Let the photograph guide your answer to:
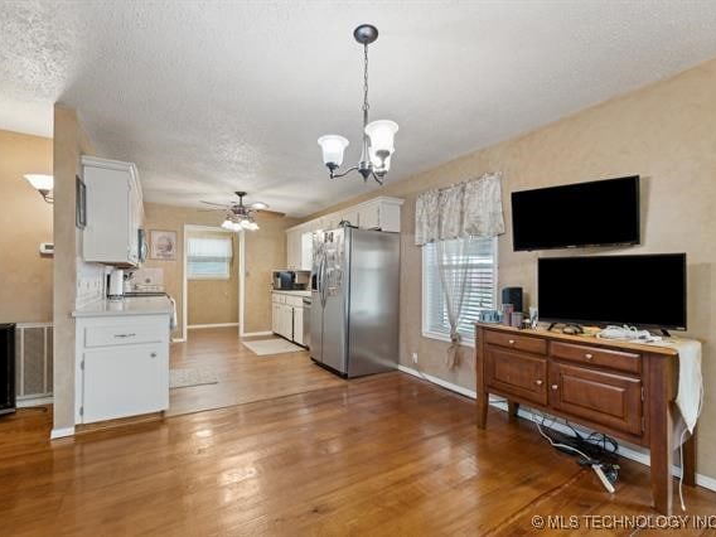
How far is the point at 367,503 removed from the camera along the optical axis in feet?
6.22

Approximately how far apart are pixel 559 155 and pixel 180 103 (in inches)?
124

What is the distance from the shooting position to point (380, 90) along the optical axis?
241cm

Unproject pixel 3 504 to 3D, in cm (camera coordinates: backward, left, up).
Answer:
(-186, 199, -132)

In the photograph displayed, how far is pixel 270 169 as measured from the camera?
4.25 metres

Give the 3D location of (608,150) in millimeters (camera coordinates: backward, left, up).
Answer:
(-2543, -1911, 901)

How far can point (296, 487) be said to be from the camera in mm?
2037

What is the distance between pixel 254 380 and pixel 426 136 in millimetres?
3381

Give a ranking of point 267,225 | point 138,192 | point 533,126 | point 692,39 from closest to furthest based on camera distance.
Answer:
point 692,39, point 533,126, point 138,192, point 267,225

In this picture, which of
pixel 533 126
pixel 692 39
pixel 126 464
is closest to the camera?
pixel 692 39

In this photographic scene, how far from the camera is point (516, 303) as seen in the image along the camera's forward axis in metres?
2.91

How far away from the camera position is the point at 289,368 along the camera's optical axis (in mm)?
4573

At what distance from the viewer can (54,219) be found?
8.45 ft

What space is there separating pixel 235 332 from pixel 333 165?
20.9 ft

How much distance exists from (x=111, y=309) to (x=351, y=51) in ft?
9.38

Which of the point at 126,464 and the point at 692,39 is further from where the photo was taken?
the point at 126,464

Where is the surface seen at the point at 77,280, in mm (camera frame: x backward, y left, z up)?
(-2752, 2326, -100)

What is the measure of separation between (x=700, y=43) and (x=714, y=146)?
61 cm

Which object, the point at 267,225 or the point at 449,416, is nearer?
the point at 449,416

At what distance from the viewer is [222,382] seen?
13.0 ft

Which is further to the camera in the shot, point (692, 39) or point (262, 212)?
point (262, 212)

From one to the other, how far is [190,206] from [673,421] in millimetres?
7161

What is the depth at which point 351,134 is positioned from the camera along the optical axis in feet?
10.4
